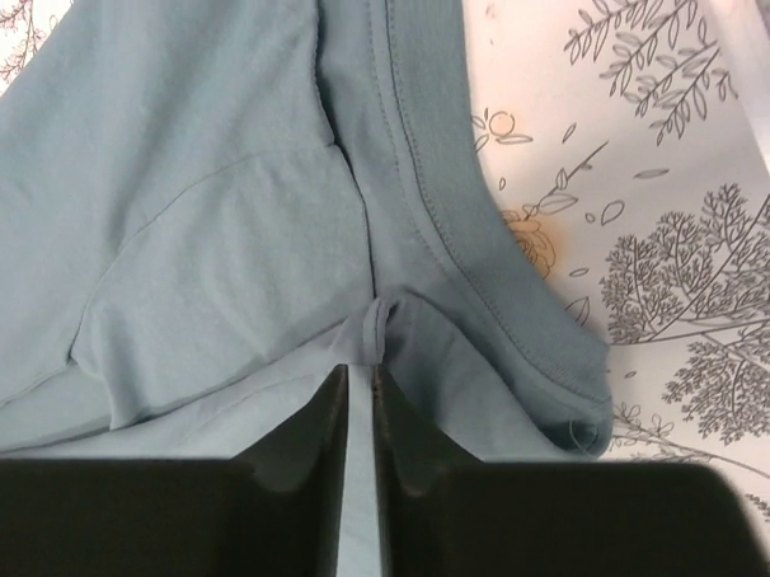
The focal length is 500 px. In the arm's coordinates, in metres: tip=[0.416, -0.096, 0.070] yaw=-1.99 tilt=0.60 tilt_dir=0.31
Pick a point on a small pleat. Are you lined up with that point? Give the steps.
Small pleat: at (374, 333)
Spot straight below the gripper: (408, 317)
Offset right in the image ≈ -0.009 m
Offset up in the image ≈ -0.003 m
Image right, in the arm's axes = (cos(yaw), sin(yaw)) = (cos(-1.99), sin(-1.99)) = (-0.407, -0.913)
Image up, in the arm's axes = (-sin(yaw), cos(yaw)) = (0.913, -0.407)
Move = offset right × image right + offset up × image up = -0.009 × (-0.407, -0.913) + (-0.003) × (0.913, -0.407) = (0.001, 0.009) m
Target = tip + move = (0.416, -0.096) + (0.001, 0.009) = (0.417, -0.087) m
Length of the move = √(0.001² + 0.009²) = 0.009 m
Lined up (within 0.02 m)? 0.009 < 0.02, so yes
